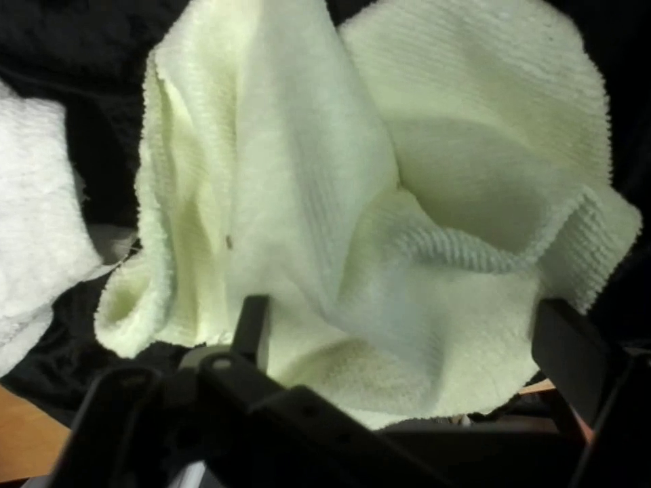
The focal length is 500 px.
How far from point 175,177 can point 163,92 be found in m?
0.028

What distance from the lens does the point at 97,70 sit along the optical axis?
19.0 centimetres

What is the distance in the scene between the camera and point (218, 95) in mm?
154

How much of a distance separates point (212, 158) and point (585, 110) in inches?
4.62

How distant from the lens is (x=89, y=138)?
20.4cm

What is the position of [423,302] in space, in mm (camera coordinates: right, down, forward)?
(30, 18, 152)

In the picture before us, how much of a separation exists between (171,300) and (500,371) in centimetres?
11.1

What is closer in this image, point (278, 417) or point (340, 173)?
point (278, 417)

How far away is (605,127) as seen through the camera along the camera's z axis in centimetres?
15.8

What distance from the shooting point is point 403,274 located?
0.478 ft

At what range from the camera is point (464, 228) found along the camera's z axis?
0.154m

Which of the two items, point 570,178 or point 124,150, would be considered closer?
point 570,178

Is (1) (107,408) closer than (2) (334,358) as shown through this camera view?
Yes

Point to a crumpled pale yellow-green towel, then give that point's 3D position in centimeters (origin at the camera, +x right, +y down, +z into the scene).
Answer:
(314, 162), at (-0.3, -2.3, 14.1)

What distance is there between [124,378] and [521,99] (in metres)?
0.139

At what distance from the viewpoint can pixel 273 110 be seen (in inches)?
5.61

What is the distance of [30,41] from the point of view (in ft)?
0.610

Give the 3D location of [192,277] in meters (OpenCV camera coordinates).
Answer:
(-0.044, 0.011, 0.165)
